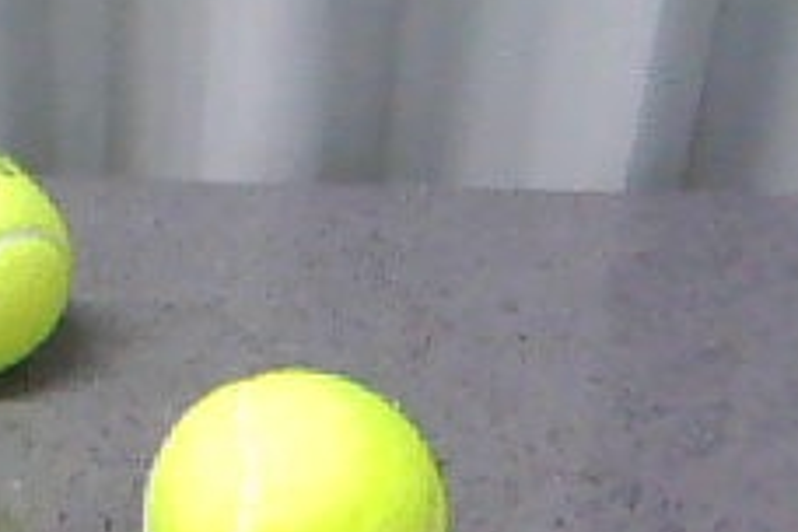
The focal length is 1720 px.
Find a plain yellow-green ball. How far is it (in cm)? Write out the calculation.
Position in the image: (295, 495)
Edges: (145, 518), (446, 518)
Span in pixels = 446 - 145 = 301 px
Real span ≈ 6.5 cm
Depth = focal length * real span / span in pixels = 1720 * 6.5 / 301 = 37.1 cm
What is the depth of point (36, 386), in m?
0.502
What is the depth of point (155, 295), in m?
0.560
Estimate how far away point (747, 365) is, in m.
0.529
